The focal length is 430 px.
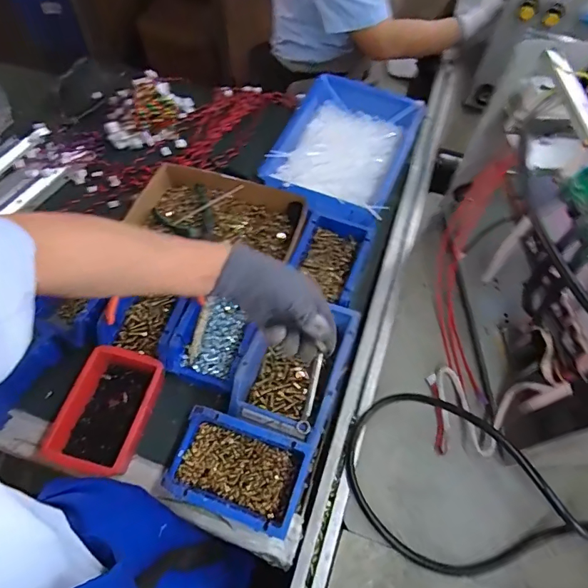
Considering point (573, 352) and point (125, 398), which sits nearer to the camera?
point (573, 352)

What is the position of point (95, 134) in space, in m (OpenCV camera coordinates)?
(-0.370, -0.297, 0.797)

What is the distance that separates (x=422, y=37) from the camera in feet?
3.157

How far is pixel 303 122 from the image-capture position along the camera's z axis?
781 millimetres

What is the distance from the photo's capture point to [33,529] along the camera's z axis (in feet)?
0.803

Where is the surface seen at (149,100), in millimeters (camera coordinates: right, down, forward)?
(-290, -388, 858)

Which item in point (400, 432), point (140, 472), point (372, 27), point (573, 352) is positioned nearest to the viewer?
point (573, 352)

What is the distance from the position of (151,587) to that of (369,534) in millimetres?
279

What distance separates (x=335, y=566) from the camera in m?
0.525

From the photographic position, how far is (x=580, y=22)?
0.743 metres

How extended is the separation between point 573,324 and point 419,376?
0.217 metres

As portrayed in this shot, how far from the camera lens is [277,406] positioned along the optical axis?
0.566 m

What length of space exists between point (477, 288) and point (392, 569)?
43.8 cm

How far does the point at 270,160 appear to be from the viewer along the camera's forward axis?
720 mm

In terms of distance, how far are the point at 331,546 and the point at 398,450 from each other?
153mm

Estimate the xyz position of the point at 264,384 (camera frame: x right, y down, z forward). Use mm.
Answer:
(-41, 125, 587)

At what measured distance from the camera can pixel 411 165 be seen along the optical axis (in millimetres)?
839

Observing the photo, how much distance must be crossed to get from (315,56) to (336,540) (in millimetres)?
1078

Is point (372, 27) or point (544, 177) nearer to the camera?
point (544, 177)

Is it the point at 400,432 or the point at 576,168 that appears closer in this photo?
the point at 576,168

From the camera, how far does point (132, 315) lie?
2.023 feet

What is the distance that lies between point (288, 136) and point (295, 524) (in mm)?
599

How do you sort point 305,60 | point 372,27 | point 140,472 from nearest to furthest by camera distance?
1. point 140,472
2. point 372,27
3. point 305,60
